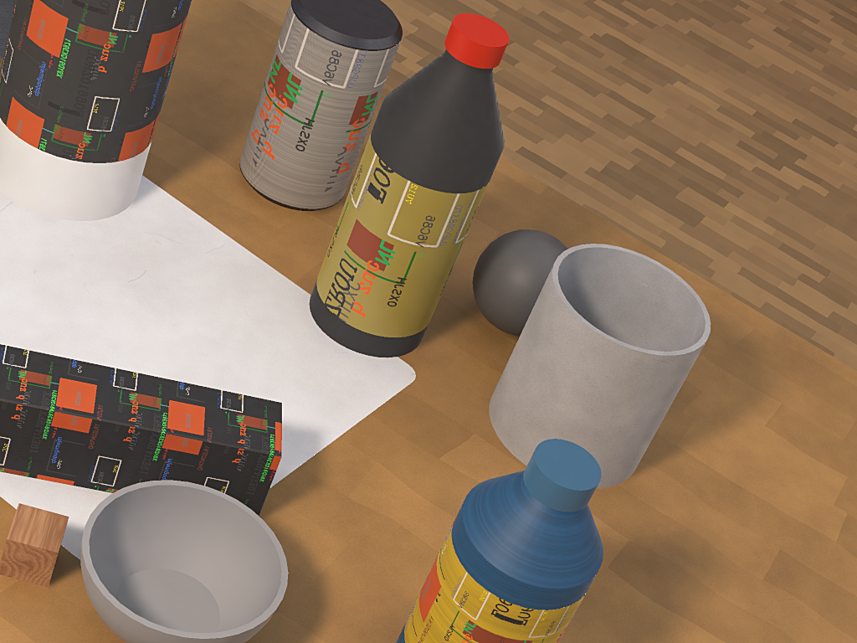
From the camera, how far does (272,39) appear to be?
47.39 inches

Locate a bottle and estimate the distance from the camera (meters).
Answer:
(414, 197), 0.912 meters

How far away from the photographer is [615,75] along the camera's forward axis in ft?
10.067

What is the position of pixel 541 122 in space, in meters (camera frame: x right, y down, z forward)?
(0.180, -0.319, 2.858)

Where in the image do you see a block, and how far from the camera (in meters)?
[33,545], 0.764 meters

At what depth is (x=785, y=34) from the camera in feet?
11.262

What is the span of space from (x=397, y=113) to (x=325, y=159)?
13.8 cm

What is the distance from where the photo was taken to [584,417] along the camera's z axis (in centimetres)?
91.9

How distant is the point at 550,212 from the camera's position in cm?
115.1

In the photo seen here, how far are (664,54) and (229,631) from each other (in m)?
2.578

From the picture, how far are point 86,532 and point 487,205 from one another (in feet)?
1.471

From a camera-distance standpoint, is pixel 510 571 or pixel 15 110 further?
pixel 15 110

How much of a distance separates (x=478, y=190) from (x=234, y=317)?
15.2 centimetres

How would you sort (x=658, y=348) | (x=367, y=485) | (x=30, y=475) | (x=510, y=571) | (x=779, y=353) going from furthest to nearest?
1. (x=779, y=353)
2. (x=658, y=348)
3. (x=367, y=485)
4. (x=30, y=475)
5. (x=510, y=571)

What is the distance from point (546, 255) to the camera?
0.999 metres

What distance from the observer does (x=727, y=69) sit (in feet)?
10.608

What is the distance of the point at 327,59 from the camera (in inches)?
39.07

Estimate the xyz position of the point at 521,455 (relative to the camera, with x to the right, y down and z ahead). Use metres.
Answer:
(0.050, 0.071, 0.948)
